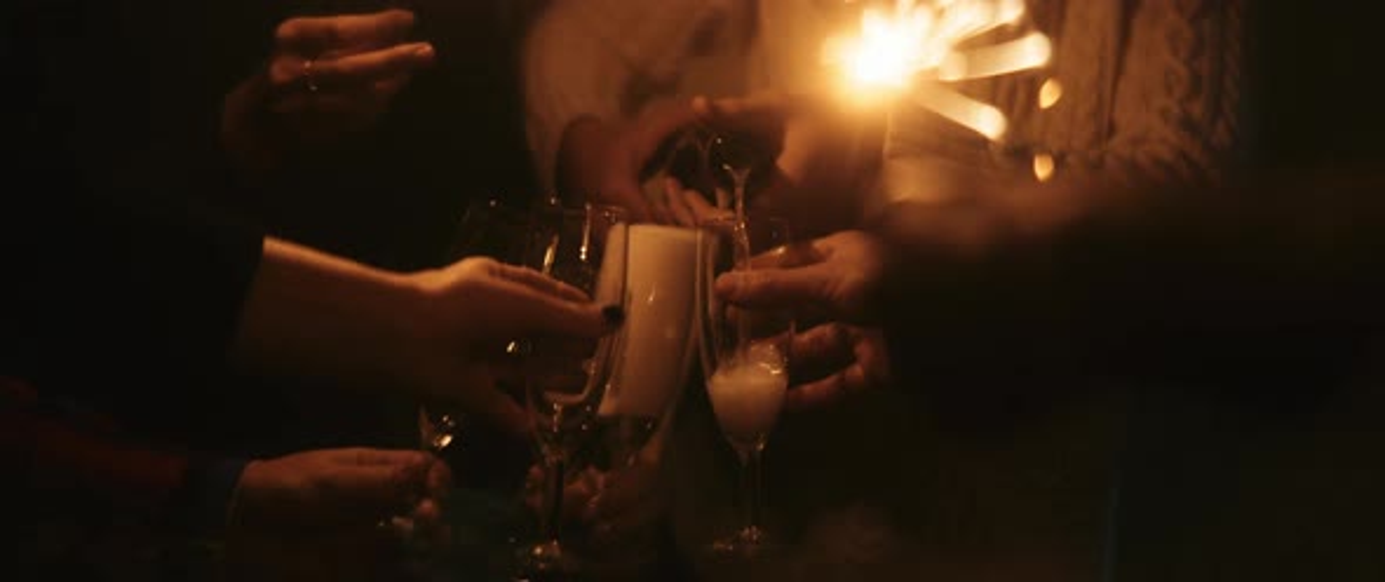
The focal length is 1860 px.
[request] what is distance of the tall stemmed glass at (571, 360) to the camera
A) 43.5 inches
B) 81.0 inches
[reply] A
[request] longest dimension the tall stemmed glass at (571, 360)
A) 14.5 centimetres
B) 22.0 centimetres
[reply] B
